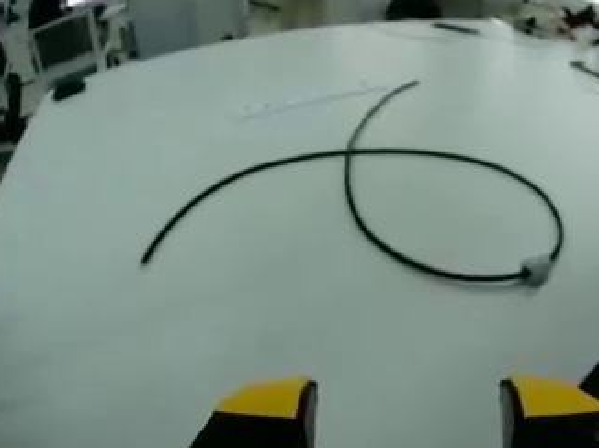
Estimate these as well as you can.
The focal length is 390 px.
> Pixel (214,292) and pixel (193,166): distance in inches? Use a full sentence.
Measured in 3D, the distance from pixel (214,292) to pixel (193,166) is 8.8 in.
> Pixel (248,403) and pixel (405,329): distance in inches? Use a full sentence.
Measured in 3D, the distance from pixel (248,403) to pixel (405,329) is 8.2 in.
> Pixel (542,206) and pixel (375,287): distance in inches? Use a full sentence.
Measured in 3D, the distance from pixel (542,206) to pixel (375,287) is 9.1 in.
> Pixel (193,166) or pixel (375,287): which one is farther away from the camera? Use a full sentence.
For pixel (193,166) versus pixel (375,287), the deeper object is pixel (193,166).
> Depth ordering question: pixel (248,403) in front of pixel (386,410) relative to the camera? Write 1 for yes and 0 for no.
1
